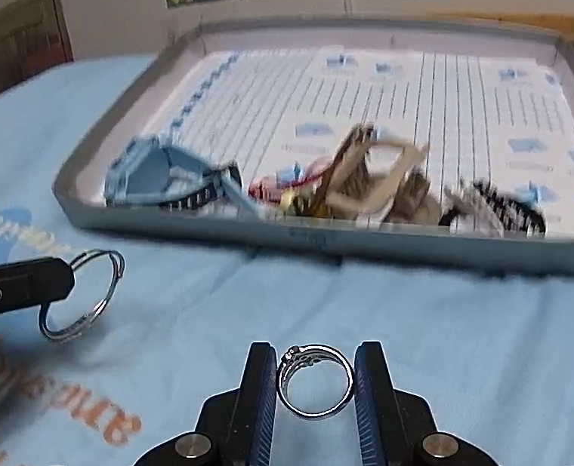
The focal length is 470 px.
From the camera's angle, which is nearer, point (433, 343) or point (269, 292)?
point (433, 343)

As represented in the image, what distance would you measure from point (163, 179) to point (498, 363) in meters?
0.220

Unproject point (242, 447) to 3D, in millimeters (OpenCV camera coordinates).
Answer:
(-8, 39, 78)

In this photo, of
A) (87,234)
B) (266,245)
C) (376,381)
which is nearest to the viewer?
(376,381)

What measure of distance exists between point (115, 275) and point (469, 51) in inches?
13.33

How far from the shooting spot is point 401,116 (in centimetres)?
31.5

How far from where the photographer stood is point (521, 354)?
0.159 metres

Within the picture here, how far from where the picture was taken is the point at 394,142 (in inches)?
9.85

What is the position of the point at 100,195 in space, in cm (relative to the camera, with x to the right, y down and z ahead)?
(-13.3, -2.7, 31.2)

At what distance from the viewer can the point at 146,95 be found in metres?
0.377

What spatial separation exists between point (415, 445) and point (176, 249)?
204mm

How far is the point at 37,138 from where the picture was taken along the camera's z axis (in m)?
0.358

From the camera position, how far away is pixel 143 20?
4.317 ft

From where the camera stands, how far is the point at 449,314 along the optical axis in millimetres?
188

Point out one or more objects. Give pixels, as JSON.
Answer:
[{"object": "silver ring", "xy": [315, 380]}]

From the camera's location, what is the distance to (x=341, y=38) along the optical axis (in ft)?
1.315

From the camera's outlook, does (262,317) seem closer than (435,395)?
No

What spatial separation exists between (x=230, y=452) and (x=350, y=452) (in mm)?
70
